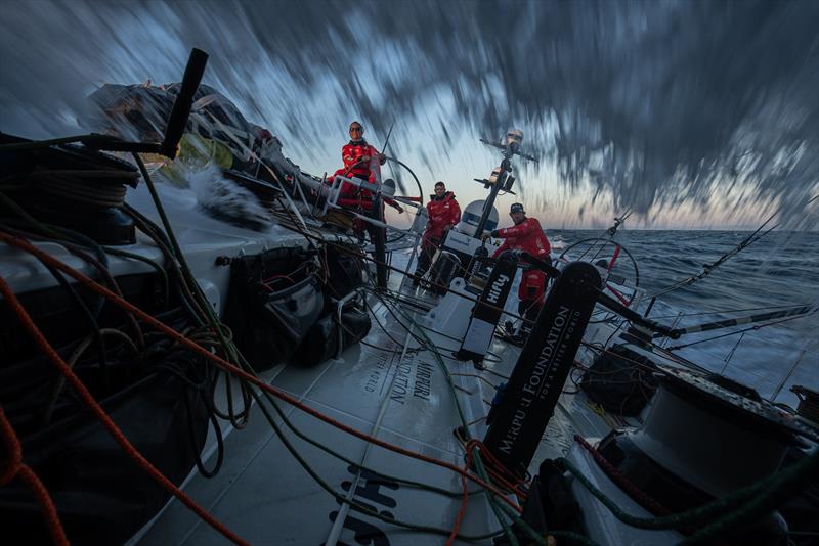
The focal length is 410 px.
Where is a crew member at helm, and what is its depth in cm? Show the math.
Position in the image: (363, 170)
Endpoints: (355, 122), (371, 240)
Apparent span = √((371 − 355)² + (240 − 122)²) = 119 px
Physical span ≈ 126.0 cm
Distance from the camera = focal length × physical span / apparent span = 410 × 126.0 / 119 = 434.1 cm
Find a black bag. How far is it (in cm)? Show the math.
Position in the image: (272, 304)
Endpoints: (256, 369), (287, 248)
Apparent span = √((287 − 256)² + (369 − 248)²) = 125 px
Physical span ≈ 56.5 cm
Distance from the camera = focal length × physical span / apparent span = 410 × 56.5 / 125 = 185.3 cm
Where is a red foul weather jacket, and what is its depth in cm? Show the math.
Position in the image: (528, 244)
Endpoints: (521, 222), (535, 299)
Apparent span = √((535 − 521)² + (299 − 222)²) = 78 px
Physical span ≈ 85.6 cm
Distance from the camera = focal length × physical span / apparent span = 410 × 85.6 / 78 = 449.9 cm
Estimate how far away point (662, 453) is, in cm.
116.7
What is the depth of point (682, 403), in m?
1.160
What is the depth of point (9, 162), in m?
1.191
